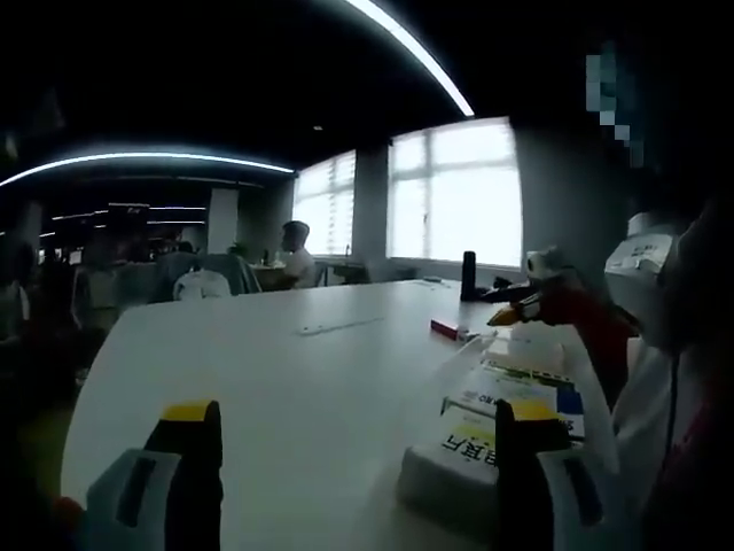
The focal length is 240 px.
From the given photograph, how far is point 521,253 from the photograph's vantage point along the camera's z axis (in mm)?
2086

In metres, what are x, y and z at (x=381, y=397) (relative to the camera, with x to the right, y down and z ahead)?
(0.022, 0.134, 0.286)

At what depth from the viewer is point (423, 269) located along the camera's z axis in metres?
2.879

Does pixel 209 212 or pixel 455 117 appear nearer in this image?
pixel 455 117

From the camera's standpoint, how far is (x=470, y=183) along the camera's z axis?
237.1 centimetres

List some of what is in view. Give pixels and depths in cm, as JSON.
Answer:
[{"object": "dark bottle", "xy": [468, 276], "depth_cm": 103.0}, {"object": "red box", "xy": [450, 331], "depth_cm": 52.8}, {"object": "bare table", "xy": [265, 379], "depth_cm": 30.9}]

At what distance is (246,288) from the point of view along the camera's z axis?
1.171 meters

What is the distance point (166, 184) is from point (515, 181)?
624.0cm

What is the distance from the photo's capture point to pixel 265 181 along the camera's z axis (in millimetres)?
5136

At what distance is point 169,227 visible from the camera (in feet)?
13.587

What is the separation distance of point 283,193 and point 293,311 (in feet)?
16.018

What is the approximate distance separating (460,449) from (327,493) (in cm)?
10.7

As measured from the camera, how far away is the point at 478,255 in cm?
243.3

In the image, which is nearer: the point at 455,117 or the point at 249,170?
the point at 455,117

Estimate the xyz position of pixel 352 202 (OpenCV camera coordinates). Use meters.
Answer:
(-0.175, -1.338, 3.536)

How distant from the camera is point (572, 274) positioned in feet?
1.018

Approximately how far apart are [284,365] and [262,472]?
0.219m
